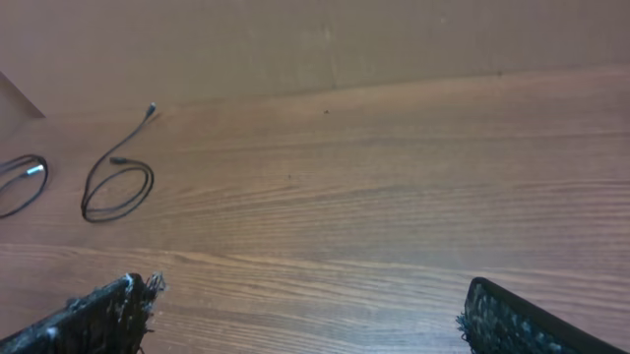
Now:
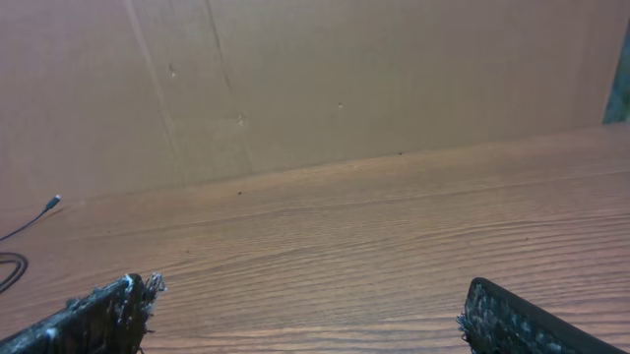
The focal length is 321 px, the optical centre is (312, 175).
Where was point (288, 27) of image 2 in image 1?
out of view
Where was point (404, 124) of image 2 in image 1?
[514, 41]
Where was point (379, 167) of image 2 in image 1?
[475, 91]
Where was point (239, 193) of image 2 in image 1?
[326, 111]
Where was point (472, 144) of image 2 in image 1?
[592, 66]
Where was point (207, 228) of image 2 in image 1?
[302, 152]
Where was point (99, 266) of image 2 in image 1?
[215, 183]
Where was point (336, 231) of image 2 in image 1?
[431, 169]
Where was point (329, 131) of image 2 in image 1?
[424, 46]
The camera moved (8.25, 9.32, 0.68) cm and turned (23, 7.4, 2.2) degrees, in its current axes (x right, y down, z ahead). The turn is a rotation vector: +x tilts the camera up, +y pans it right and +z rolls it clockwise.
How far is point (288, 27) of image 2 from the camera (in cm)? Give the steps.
In image 1: out of view, so can't triangulate
Estimated depth ≈ 54.1 cm
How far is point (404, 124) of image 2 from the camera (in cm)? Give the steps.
In image 1: (514, 41)
Lens distortion: small
Without the rotation = (514, 41) rotated by (-23, -7.4, -2.2) degrees = (445, 175)
Shift in y = 175 - 124 = 51 px
Pixels from centre = 175 - 175 = 0 px
Depth = (focal length × move down - pixels from centre × move ahead) / shift = (321 × 9.32 - 0 × 0.68) / 51 = (2991.72 - 0) / 51 = 2991.72 / 51 = 58.7 cm
